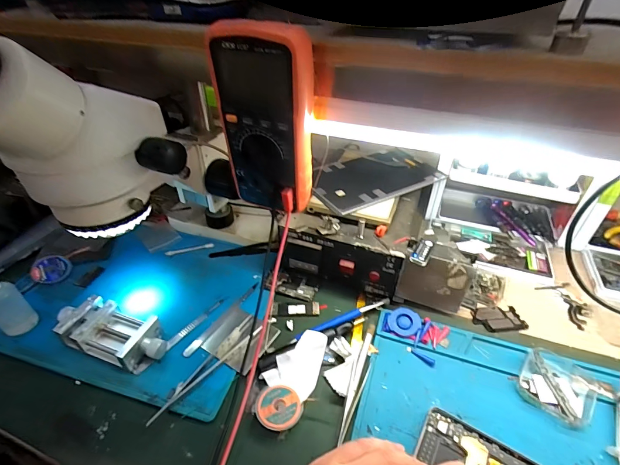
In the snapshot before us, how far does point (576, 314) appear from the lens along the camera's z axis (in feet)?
1.416

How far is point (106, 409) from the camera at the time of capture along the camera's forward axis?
33.8 centimetres

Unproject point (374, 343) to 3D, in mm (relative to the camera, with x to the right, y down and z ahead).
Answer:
(76, 131, 393)

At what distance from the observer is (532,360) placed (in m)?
0.364

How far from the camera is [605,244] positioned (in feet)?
1.708

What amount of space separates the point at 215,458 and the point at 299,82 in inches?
13.07

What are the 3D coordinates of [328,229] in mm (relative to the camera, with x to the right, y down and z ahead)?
(23, -3, 419)

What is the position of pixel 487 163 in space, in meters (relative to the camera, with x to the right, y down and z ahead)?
(0.279, -0.109, 0.520)

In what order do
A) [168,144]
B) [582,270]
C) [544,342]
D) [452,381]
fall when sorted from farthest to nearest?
[582,270], [544,342], [452,381], [168,144]

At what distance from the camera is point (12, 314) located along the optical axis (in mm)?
397

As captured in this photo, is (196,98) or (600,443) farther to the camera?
(196,98)

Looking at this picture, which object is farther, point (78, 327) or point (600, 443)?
point (78, 327)

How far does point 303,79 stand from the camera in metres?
0.279

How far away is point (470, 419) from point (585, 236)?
1.201ft

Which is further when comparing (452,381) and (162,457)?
(452,381)

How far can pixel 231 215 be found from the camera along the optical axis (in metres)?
0.556

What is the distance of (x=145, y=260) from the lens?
1.663 ft

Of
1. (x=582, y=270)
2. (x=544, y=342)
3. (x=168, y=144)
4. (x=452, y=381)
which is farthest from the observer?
(x=582, y=270)

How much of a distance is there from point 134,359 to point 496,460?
371mm

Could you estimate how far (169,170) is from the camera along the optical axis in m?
0.307

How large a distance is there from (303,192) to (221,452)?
255 mm

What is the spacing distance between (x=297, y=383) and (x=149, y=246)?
0.324m

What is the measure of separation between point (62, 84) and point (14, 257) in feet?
1.364
